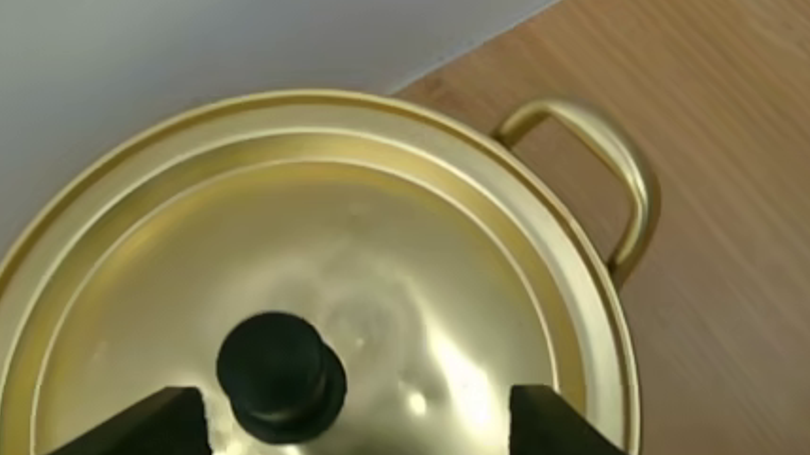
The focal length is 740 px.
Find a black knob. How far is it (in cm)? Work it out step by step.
Pixel: (282, 376)
Edge pixels: (230, 403), (333, 352)
Size in pixels = √((333 − 230)² + (403 − 352)²) = 115 px
True size ≈ 2.5 cm
Depth = focal length × true size ÷ size in pixels = 740 × 2.5 ÷ 115 = 16.1 cm
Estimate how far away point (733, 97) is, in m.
0.30
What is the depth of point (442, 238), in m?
0.20
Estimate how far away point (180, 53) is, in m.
0.21
